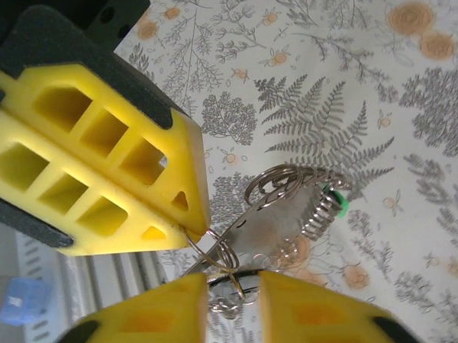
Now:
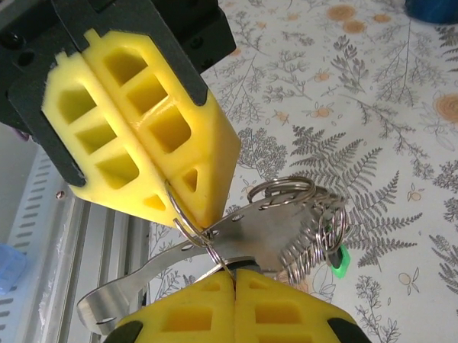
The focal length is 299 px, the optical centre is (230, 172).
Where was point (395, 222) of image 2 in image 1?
[371, 152]
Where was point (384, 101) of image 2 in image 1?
[337, 30]
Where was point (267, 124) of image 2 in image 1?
[228, 86]
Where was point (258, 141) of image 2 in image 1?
[224, 106]
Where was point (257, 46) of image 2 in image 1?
[195, 0]
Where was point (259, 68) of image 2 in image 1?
[204, 26]
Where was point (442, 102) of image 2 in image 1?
[394, 15]
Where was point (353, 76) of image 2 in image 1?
[301, 9]
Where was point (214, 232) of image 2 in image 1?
on the gripper
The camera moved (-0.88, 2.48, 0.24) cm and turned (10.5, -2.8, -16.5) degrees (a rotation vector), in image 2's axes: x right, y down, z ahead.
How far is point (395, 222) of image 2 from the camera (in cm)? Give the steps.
Match in image 1: (371, 152)
Lens distortion: small
With the camera's turn undone = (371, 152) rotated by (-10.5, 2.8, 16.5) degrees = (384, 251)
Parallax in y = 251 − 222 = 29 px
Pixels from centre = 251 − 172 = 79 px
Depth = (focal length × move down − pixels from centre × move ahead) / parallax = (299 × 2.48 − 79 × 0.24) / 29 = (741.52 − 18.96) / 29 = 722.56 / 29 = 24.9 cm
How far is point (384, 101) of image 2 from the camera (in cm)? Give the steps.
Match in image 1: (337, 30)
Lens distortion: small
With the camera's turn undone = (337, 30) rotated by (-10.5, 2.8, 16.5) degrees = (374, 125)
Parallax in y = 125 − 101 = 24 px
Pixels from centre = 125 − 172 = -47 px
Depth = (focal length × move down − pixels from centre × move ahead) / parallax = (299 × 2.48 − (-47) × 0.24) / 24 = (741.52 − (-11.28)) / 24 = 752.8 / 24 = 31.4 cm
